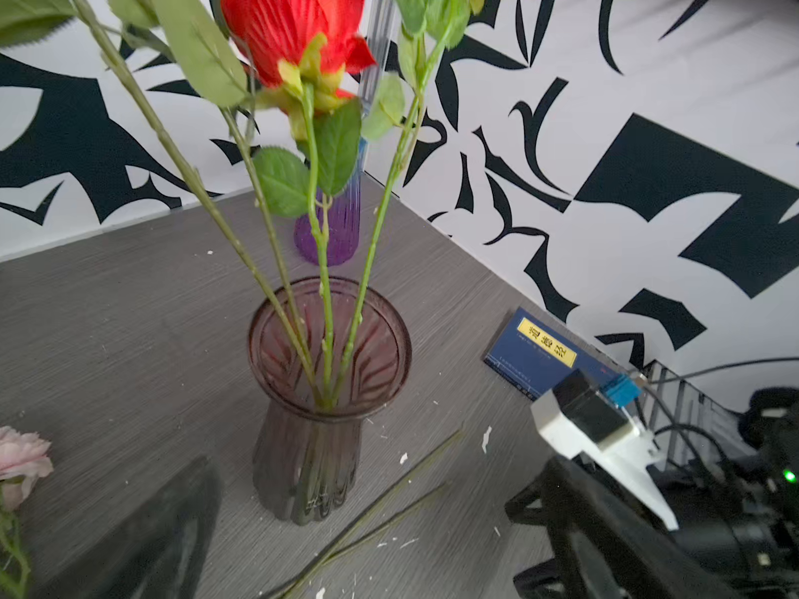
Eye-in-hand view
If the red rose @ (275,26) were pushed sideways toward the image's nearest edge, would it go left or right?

left

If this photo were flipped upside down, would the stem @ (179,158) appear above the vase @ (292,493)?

no

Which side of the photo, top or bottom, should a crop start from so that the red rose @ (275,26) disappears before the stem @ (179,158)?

top

